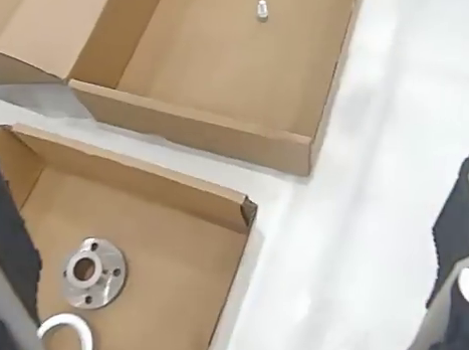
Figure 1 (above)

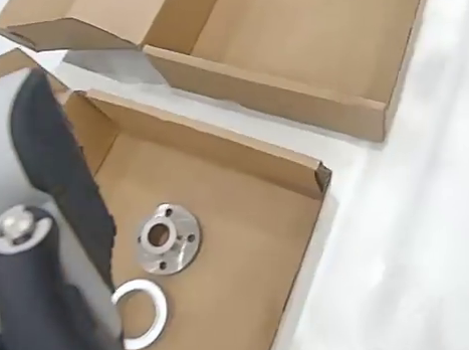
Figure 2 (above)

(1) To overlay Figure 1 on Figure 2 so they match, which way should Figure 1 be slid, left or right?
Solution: right
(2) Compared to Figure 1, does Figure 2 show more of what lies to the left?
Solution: yes
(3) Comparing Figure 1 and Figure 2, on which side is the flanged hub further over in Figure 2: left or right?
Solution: right
